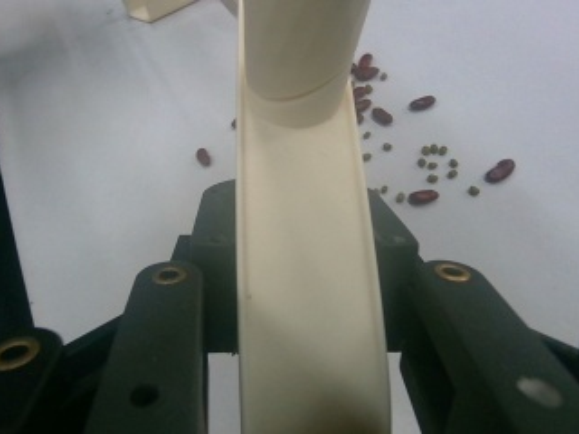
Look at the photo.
Checking: how far is the spot at (274,302) from my camera right now? I need it in centimetres. Number only.
Answer: 7.3
I need the depth offset of the spot at (35,24) relative to the spot at (136,201), please. I need it in centimetres. Number only.
Answer: 11.4
Along the viewing direction, how far away is the spot at (484,29)? I need it in centimetres. Number only.
Answer: 29.4
camera to the spot at (382,176) distance pls
I need it in centimetres. Number only.
Answer: 24.0
Roughly how far is the spot at (292,228) from the spot at (382,176) in the actual scene? I need it in centimetres. Number only.
Answer: 17.2
Which has the lower depth value, the spot at (47,154) or the spot at (292,228)?
Answer: spot at (292,228)
